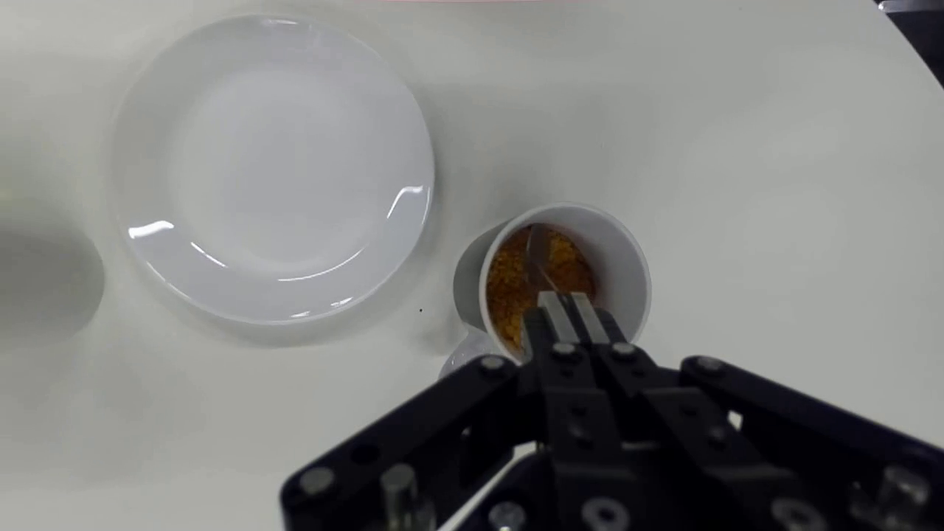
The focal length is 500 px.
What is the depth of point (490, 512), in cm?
7.9
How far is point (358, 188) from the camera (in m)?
0.33
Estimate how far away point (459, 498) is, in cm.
10.6
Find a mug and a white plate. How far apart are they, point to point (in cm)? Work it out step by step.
Mug: pixel (634, 286), depth ~ 26.8 cm
White plate: pixel (273, 150), depth ~ 31.8 cm
Difference across the image ~ 22.6 cm
Depth difference = 31.8 - 26.8 = 5.0 cm
Distance = sqrt(difference across the image**2 + depth difference**2) = sqrt(22.6**2 + 5.0**2) = 23.1 cm
